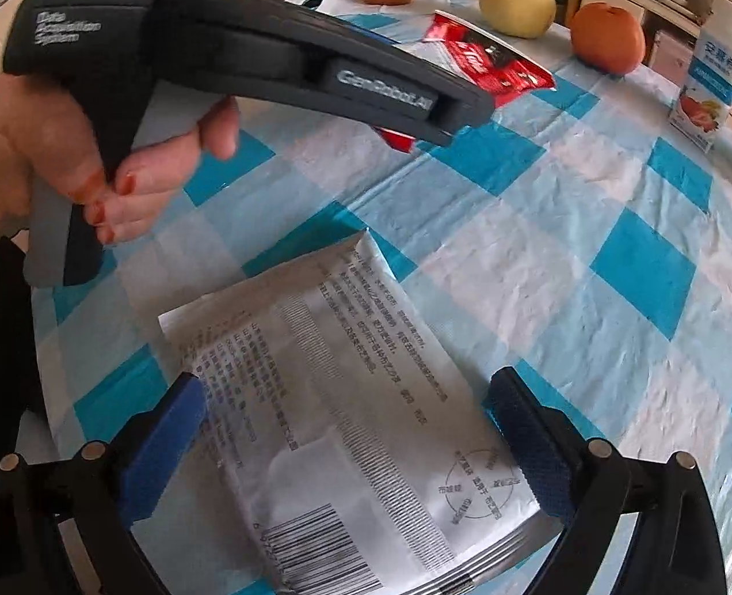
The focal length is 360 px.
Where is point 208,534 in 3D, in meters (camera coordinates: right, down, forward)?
(-0.055, 0.087, 0.098)

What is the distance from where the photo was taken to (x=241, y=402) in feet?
0.40

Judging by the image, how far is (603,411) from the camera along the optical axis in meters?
0.11

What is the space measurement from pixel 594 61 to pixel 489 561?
365 millimetres

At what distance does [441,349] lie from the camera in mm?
125

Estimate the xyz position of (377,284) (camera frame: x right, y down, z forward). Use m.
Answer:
(0.004, -0.005, 0.140)

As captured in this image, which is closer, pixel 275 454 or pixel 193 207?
pixel 275 454

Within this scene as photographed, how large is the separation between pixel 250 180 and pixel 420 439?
0.506 ft

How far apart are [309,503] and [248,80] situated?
0.12 meters

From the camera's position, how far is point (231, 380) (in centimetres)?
12.5

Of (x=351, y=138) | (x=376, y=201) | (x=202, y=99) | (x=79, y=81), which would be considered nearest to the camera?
(x=79, y=81)

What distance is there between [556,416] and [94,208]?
0.15 meters

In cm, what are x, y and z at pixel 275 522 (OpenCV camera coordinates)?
(-2.9, 7.7, 10.0)

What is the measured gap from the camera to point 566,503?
62mm

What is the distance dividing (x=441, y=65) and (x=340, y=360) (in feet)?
0.47

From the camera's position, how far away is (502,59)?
0.14 m

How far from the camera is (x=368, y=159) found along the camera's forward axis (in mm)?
177

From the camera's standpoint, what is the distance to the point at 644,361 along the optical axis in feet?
0.37

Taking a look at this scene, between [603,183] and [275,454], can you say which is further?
[603,183]

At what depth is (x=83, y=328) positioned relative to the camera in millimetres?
143

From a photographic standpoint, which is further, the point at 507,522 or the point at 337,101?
the point at 507,522

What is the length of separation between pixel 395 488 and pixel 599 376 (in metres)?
0.09

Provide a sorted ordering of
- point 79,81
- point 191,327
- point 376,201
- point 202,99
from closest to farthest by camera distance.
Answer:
1. point 79,81
2. point 202,99
3. point 191,327
4. point 376,201
